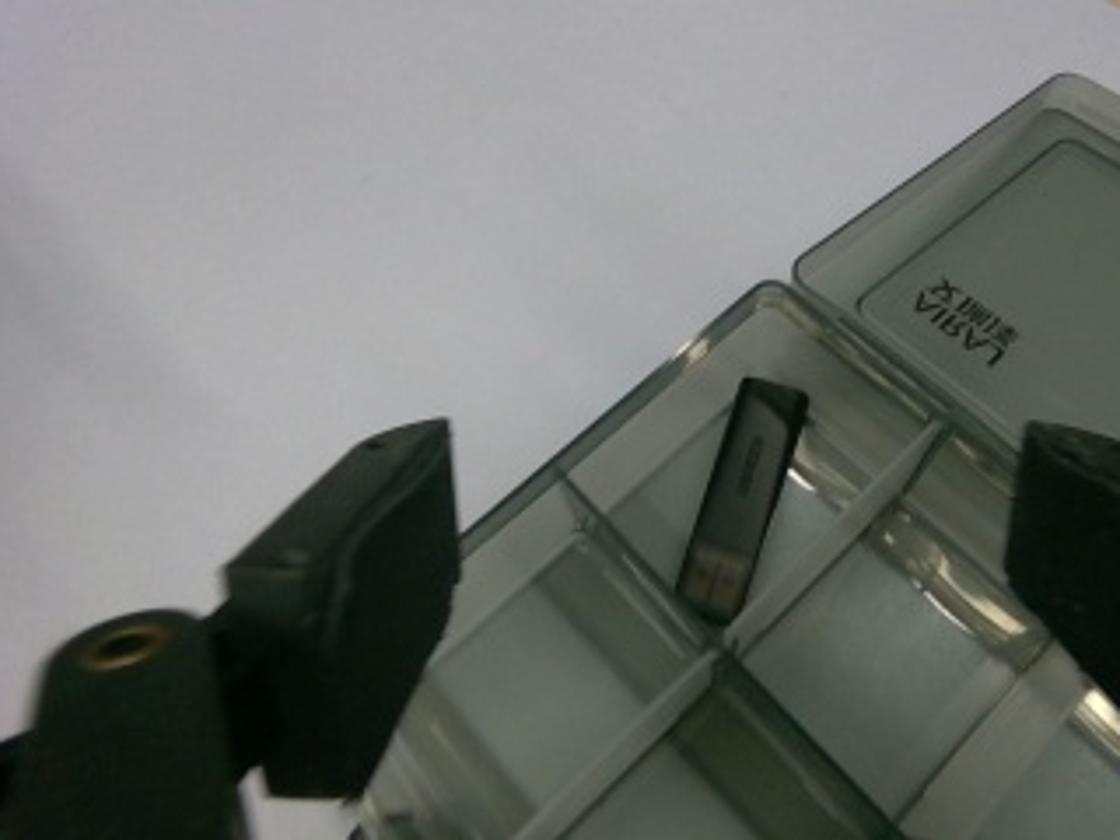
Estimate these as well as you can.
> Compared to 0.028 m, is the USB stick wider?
no
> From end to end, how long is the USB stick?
approx. 0.061 m
